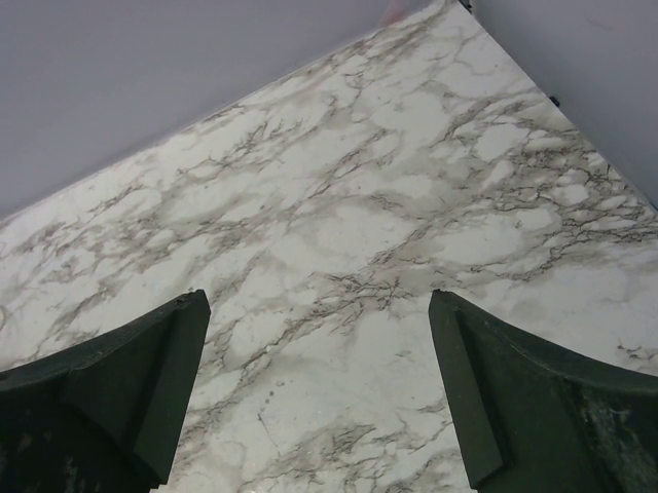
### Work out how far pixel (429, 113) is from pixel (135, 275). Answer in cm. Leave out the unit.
42

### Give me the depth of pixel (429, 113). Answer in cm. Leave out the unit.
48

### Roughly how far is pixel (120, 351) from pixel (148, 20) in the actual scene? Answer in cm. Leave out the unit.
55

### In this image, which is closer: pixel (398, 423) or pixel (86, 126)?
pixel (398, 423)

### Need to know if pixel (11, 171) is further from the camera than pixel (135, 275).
yes

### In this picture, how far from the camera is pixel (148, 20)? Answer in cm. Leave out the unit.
50

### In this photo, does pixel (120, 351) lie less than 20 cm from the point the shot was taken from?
yes

